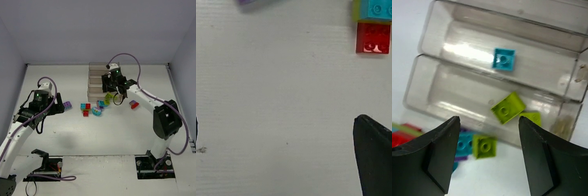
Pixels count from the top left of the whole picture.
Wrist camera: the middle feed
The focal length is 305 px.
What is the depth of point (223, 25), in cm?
31.7
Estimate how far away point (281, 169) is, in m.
0.341
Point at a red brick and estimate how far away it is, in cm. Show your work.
Location: (374, 38)
Endpoints: (357, 37), (390, 38)
Span in pixels = √((390 - 357)² + (38 - 37)²) = 33 px
Physical span ≈ 3.7 cm
Distance = focal length · physical span / span in pixels = 305 · 3.7 / 33 = 34.2 cm
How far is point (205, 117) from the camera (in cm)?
32.0
